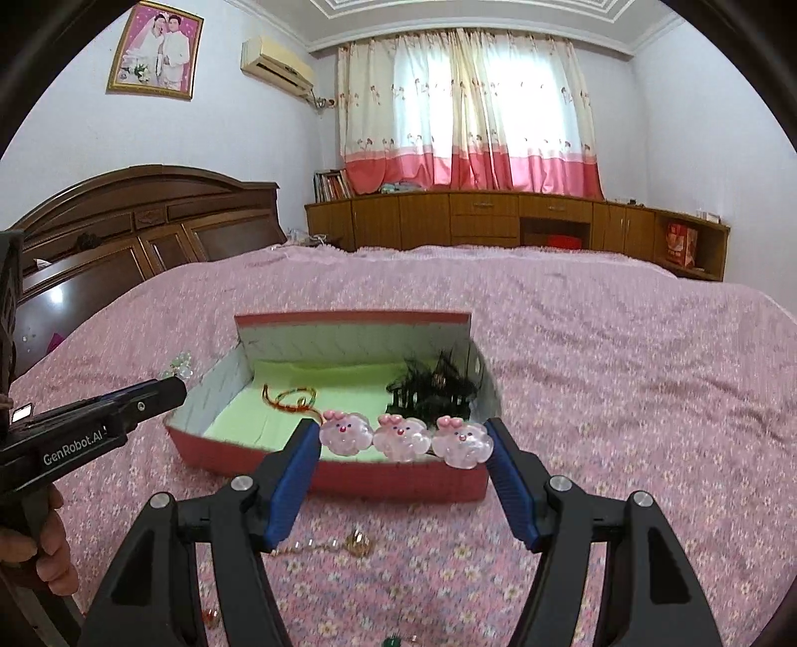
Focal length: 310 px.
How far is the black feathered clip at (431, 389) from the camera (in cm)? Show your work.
True size ~ 7.6 cm
Endpoints: (392, 397), (473, 381)
Apparent size = sqrt((473 - 392)**2 + (397 - 381)**2) = 83 px
Distance = focal length * true size / apparent size = 310 * 7.6 / 83 = 28.4 cm
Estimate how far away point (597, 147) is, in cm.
179.2
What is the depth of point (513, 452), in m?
0.087
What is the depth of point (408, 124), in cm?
202.7
